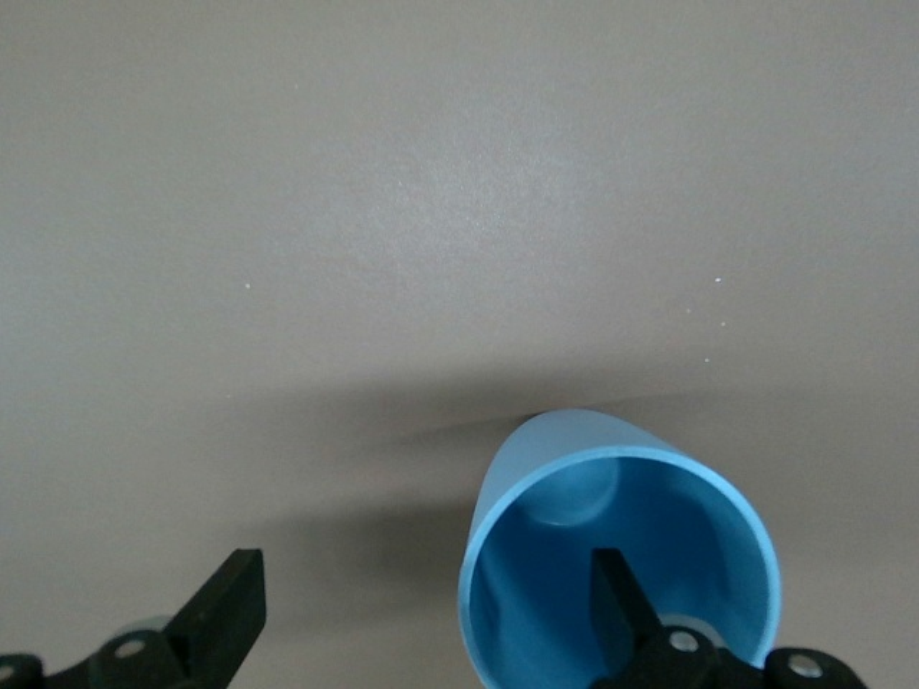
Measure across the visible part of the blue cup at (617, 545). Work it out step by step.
Real size ≈ 7.7 cm
Edges: (465, 558), (767, 533)
Size in pixels = √((767 - 465)² + (558 - 533)²) = 303 px
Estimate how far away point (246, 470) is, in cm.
23.9
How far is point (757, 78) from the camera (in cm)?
21.5
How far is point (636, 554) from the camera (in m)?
0.207
